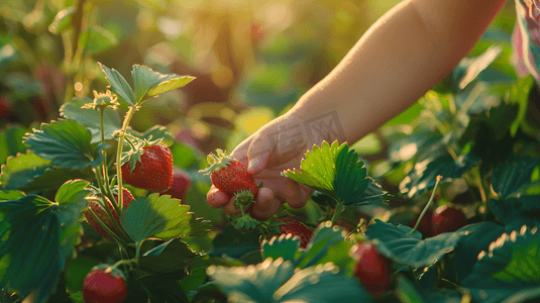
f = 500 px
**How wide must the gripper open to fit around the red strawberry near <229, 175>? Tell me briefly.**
About 2.5 cm across.

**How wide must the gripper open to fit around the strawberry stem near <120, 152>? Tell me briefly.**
About 0.3 cm across.

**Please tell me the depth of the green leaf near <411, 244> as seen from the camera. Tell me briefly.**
Its depth is about 29.4 cm.

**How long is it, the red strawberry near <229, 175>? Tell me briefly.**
It's 4.2 cm long.

